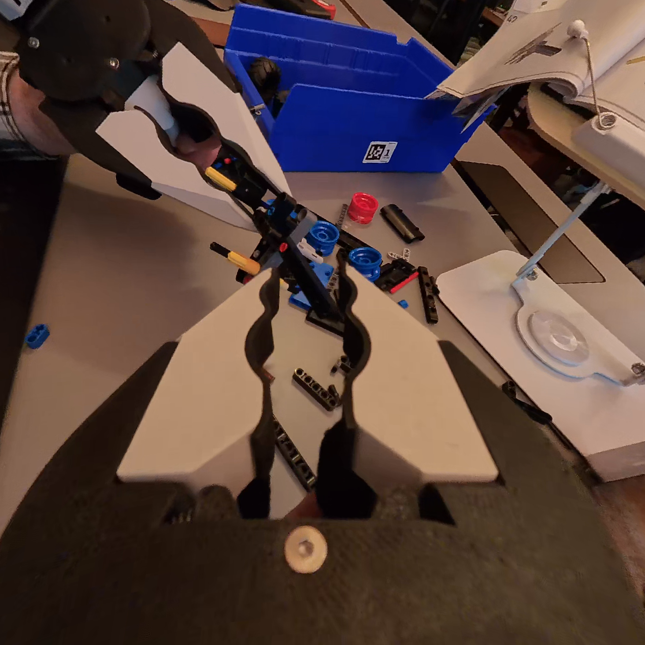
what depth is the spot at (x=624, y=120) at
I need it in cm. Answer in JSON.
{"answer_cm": 23.3}

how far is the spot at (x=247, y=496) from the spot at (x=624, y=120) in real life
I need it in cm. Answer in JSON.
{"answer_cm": 33.7}

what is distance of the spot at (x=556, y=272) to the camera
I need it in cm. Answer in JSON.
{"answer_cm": 44.8}

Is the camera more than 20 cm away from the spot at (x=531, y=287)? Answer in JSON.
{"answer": true}

